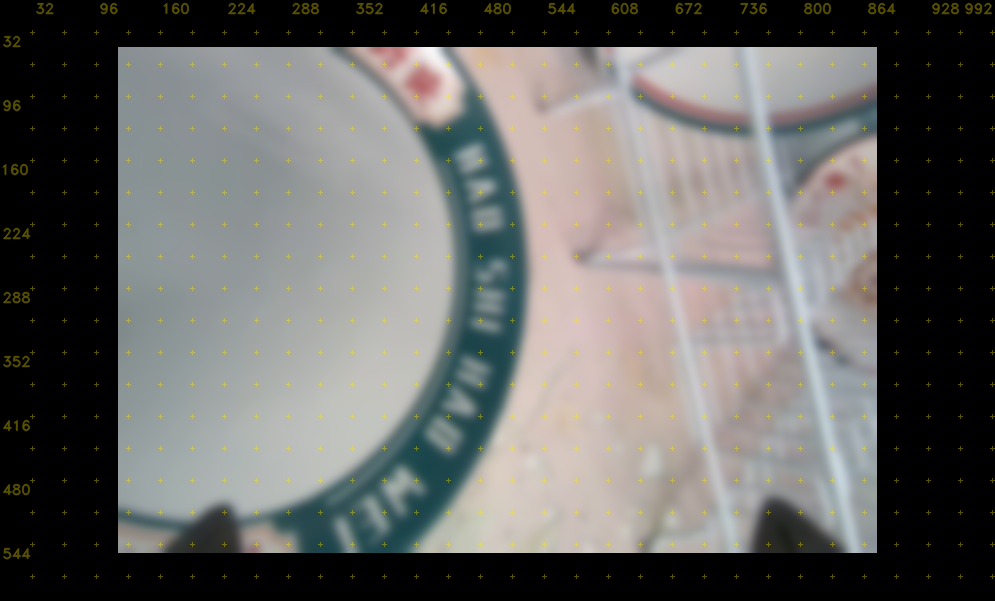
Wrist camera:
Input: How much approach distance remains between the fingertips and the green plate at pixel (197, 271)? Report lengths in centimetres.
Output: 7.9 centimetres ahead.
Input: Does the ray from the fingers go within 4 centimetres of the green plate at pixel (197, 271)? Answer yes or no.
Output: No
